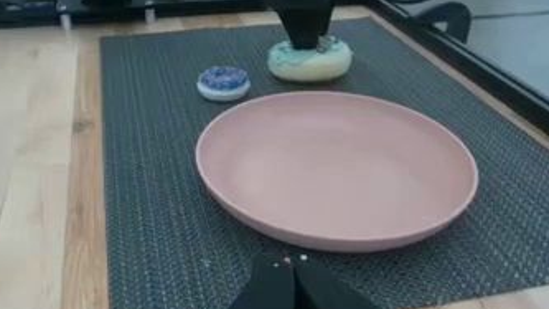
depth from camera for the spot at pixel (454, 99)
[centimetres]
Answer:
about 52.7 centimeters
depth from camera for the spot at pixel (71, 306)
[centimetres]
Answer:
about 28.7 centimeters
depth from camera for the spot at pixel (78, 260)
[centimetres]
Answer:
about 31.8 centimeters
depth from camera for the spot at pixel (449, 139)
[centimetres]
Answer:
about 40.5 centimeters
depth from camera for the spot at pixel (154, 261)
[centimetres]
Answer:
about 32.0 centimeters
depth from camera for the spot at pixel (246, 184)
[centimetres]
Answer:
about 38.3 centimeters
